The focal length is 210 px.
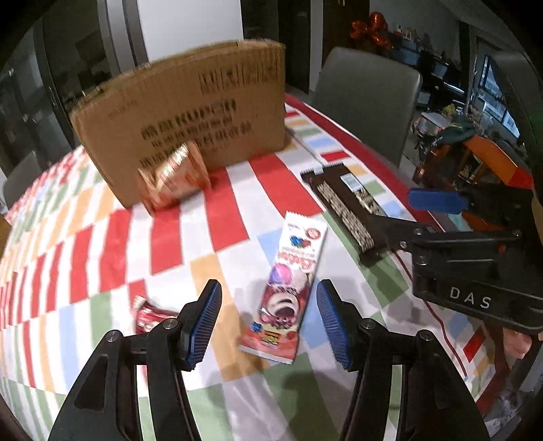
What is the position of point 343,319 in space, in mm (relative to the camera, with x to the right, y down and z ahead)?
(31, 37, 77)

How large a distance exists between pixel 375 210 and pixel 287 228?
0.302 feet

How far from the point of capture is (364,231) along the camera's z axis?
175 mm

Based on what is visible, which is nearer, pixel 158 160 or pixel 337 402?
pixel 337 402

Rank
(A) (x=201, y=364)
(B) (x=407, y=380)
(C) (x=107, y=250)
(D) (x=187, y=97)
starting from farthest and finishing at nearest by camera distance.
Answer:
(C) (x=107, y=250) → (D) (x=187, y=97) → (A) (x=201, y=364) → (B) (x=407, y=380)

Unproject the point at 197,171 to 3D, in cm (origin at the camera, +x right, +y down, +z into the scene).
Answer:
(-7.7, -6.4, 21.0)

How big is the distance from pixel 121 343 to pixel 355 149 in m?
0.331

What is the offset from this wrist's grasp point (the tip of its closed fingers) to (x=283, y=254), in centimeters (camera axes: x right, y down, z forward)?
(1.2, -1.5, 4.0)

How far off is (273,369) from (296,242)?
105mm

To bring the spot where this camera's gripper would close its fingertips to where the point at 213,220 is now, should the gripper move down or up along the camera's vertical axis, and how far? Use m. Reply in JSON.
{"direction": "up", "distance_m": 0.046}

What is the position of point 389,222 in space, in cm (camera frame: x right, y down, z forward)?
(7.6, -0.5, 11.7)

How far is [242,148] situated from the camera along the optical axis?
24.3 centimetres

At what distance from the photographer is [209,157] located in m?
0.232

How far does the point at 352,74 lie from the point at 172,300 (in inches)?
30.61

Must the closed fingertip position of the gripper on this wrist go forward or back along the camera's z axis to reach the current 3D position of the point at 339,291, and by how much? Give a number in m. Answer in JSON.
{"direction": "forward", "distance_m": 0.031}

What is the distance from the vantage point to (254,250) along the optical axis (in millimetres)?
188

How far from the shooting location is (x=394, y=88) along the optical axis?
431mm

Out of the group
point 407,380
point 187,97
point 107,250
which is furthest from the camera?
point 107,250

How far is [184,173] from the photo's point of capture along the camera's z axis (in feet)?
0.640

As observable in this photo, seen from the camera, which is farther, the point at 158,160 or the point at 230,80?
the point at 158,160

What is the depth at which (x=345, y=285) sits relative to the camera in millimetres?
164

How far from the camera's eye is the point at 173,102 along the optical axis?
0.518ft

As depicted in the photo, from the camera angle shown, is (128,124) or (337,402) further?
(128,124)

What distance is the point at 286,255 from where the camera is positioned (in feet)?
0.559

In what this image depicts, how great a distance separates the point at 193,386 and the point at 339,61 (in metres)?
0.876

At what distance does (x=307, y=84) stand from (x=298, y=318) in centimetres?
296.2

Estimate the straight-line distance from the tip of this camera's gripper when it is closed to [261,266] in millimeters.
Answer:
48
